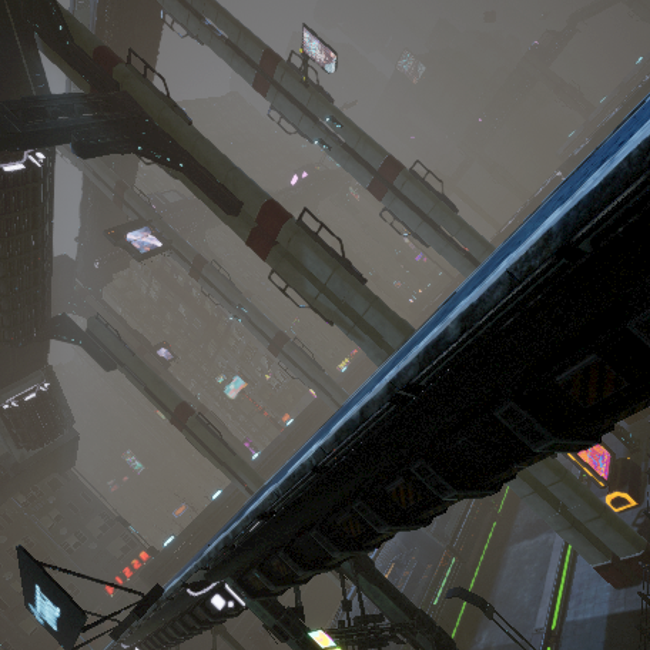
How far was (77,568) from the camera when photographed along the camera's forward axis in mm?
37500

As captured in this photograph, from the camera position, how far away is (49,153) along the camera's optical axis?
69.1 feet

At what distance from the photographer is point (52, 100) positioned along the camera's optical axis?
16.1 metres

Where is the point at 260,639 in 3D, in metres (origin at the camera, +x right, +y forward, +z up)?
(-4.83, 31.23, -23.36)

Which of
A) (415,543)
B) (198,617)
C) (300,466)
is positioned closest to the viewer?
(300,466)

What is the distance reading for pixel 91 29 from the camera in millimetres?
34605

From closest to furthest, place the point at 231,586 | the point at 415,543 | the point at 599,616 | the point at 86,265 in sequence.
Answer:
1. the point at 231,586
2. the point at 599,616
3. the point at 415,543
4. the point at 86,265

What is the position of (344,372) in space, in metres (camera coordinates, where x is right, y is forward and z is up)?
(2.31, 56.28, -6.13)

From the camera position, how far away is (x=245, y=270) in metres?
73.4

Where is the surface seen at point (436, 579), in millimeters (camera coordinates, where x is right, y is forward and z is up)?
(5942, 23033, -13569)

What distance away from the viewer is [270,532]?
23.7 feet

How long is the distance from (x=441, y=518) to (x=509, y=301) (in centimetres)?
2897

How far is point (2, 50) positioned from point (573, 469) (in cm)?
3366

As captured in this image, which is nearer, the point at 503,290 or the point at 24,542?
the point at 503,290

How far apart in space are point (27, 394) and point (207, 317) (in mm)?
38686

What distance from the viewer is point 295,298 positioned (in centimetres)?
7552

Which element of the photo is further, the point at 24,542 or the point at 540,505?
the point at 24,542

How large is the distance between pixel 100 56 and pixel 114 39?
19.8 meters

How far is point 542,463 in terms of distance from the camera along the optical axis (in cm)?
1571

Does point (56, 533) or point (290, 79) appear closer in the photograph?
point (290, 79)

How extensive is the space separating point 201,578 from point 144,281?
69327 millimetres

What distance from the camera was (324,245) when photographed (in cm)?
1709

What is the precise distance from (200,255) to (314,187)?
1705 inches
